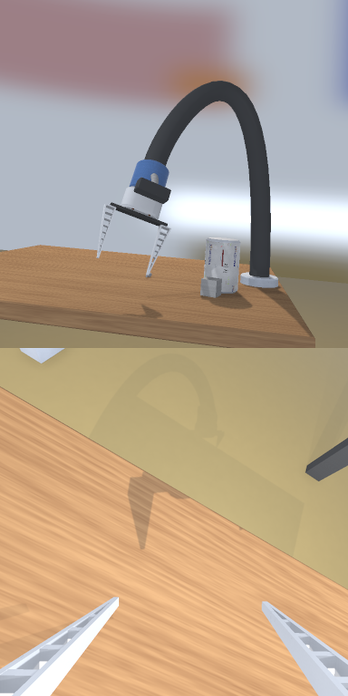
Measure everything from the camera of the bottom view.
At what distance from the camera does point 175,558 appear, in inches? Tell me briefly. The camera is separated from point 175,558 by 7.4 in.
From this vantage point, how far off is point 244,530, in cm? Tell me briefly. Looking through the camera, point 244,530 is about 21.3 cm away.
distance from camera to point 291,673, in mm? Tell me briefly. Point 291,673 has a depth from the camera of 175 mm.
